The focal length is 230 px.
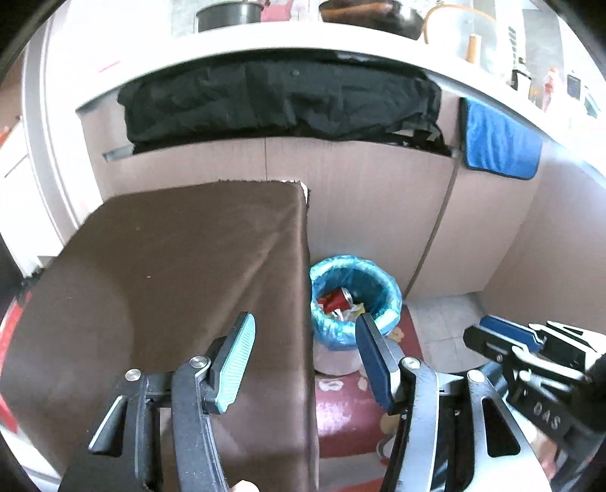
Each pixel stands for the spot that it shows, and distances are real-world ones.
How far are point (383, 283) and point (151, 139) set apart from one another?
63.6cm

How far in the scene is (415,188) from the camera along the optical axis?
476 millimetres

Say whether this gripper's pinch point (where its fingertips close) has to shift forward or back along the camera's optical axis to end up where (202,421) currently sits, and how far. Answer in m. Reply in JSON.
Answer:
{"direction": "back", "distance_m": 0.083}

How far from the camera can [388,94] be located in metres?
0.33

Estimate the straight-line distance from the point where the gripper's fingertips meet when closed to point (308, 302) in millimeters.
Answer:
128

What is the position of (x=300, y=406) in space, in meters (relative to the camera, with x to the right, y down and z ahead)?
(-0.003, 0.121, 0.161)

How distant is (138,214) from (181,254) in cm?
20.2

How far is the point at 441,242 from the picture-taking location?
569mm

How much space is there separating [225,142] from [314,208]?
245 millimetres

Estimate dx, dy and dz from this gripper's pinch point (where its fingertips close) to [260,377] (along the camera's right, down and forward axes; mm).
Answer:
(-37, 66, 44)

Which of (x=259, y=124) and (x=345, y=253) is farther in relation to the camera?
(x=345, y=253)

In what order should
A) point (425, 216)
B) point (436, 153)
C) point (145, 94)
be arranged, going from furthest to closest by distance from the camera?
point (425, 216) > point (436, 153) > point (145, 94)

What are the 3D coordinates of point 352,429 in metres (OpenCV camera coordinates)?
(0.130, 0.474, 0.503)

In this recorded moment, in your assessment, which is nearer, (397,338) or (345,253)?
(345,253)

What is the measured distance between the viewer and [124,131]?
35.2cm

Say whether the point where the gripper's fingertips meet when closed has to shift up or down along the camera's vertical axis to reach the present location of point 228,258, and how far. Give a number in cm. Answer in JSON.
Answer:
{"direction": "up", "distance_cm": 3.4}

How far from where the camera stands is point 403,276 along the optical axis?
26.42 inches

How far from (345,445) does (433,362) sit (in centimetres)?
40.5

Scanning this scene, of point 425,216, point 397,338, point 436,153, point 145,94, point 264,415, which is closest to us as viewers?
point 264,415

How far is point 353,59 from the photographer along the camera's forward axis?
0.991 feet

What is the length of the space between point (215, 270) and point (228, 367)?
0.20 m

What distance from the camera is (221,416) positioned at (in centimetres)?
14.4

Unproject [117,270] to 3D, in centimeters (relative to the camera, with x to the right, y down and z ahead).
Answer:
(-26.7, 1.9, 25.2)

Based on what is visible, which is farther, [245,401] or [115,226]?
[115,226]

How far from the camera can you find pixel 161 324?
20.0 cm

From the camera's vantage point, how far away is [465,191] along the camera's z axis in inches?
18.12

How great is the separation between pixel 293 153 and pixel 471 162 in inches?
15.66
